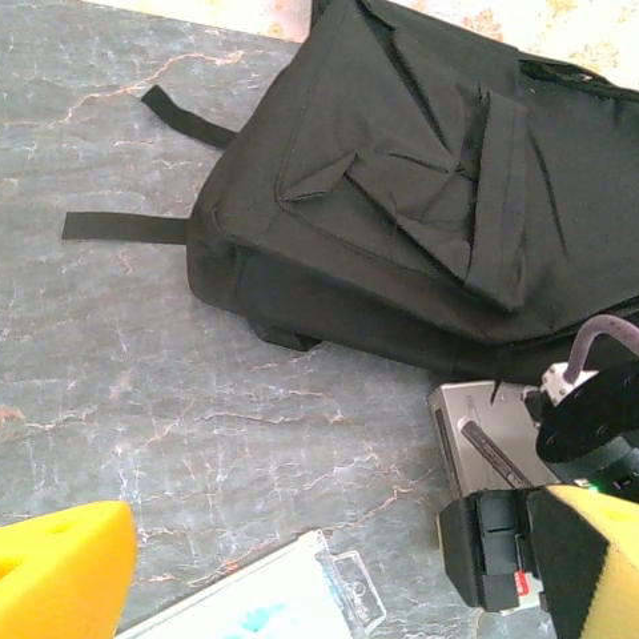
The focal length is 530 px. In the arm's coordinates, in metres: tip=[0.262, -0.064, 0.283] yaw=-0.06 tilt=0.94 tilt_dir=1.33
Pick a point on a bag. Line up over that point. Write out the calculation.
Bag: at (434, 196)
Spot straight below the gripper: (240, 565)
Gap right in the image ≈ 0.111 m
Gap up in the image ≈ 0.230 m
Image right, in the arm's axes = (cos(yaw), sin(yaw)) = (cos(-0.06), sin(-0.06)) = (0.998, -0.060)
Image up, in the arm's axes = (-sin(yaw), cos(yaw)) = (0.060, 0.998)
Move = gap right × image right + gap up × image up = 0.111 × (0.998, -0.060) + 0.230 × (0.060, 0.998) = (0.125, 0.223) m
Goal = tip + move = (0.262, -0.064) + (0.125, 0.223) = (0.387, 0.159) m
Distance to move = √(0.125² + 0.223²) = 0.256 m
Lined up to begin with (within 0.02 m)? 0.256 ≥ 0.02, so no
